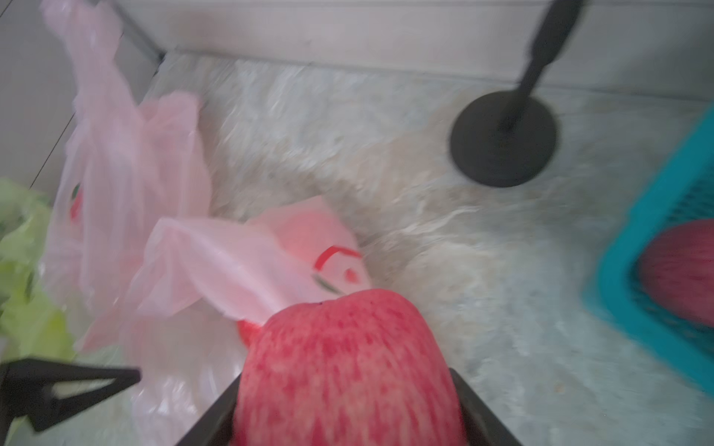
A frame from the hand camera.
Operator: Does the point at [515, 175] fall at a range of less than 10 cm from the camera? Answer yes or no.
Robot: no
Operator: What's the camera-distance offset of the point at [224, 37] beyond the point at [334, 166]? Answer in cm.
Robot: 9.1 cm
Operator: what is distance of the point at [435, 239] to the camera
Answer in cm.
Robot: 30.1 cm
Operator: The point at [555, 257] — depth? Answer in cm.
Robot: 26.2 cm
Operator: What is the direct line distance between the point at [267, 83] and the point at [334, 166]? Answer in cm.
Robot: 21.7 cm
